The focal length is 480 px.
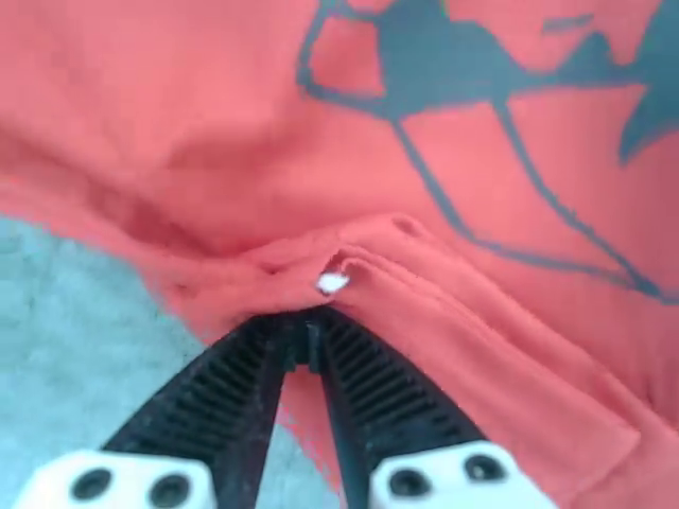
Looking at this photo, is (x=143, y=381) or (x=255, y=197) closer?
(x=255, y=197)

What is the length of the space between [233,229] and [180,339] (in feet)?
0.135

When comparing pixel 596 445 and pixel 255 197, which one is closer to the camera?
pixel 255 197

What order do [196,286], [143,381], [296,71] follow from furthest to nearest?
[143,381] > [196,286] > [296,71]

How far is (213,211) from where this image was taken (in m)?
0.120

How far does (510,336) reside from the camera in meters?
0.133

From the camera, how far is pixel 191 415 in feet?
0.292

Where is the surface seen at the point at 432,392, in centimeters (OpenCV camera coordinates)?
(2.0, 2.8, 9.5)

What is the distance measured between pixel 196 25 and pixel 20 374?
0.118 m

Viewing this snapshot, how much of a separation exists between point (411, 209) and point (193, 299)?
0.062 metres

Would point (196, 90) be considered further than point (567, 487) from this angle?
No

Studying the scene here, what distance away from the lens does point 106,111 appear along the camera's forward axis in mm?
110

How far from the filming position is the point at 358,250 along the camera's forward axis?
4.77 inches

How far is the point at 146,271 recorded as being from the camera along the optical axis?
126 mm

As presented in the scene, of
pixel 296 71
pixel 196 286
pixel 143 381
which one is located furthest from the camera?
pixel 143 381

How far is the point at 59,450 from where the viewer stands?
162 millimetres

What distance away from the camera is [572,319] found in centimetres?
13.3

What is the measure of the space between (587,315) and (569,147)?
48 mm

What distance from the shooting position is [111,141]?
112 millimetres

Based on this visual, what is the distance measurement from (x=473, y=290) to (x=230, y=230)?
0.065m

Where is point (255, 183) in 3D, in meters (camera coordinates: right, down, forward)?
(-0.019, -0.016, 0.117)

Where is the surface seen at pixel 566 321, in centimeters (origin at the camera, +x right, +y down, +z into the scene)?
(6.4, 2.0, 13.3)

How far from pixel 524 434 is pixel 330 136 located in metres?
0.105
